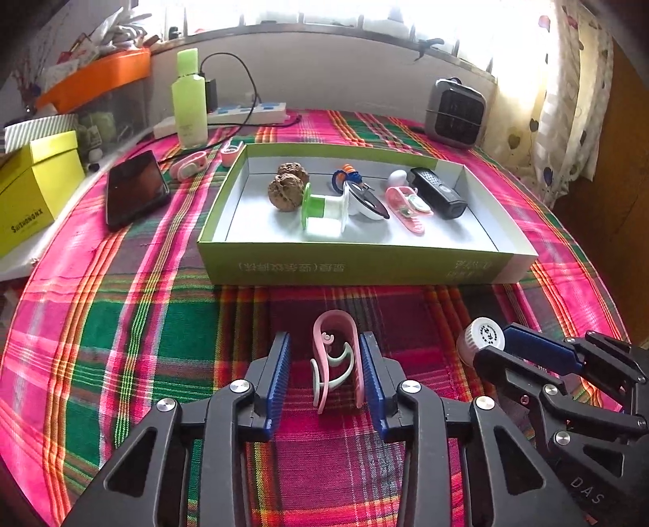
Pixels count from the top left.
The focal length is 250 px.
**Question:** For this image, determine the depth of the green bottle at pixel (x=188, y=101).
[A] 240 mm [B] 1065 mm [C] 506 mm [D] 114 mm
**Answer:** [A]

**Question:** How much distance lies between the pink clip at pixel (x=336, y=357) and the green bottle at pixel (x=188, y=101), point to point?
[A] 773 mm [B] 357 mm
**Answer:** [B]

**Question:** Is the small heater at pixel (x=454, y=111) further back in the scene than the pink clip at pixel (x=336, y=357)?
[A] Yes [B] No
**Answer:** [A]

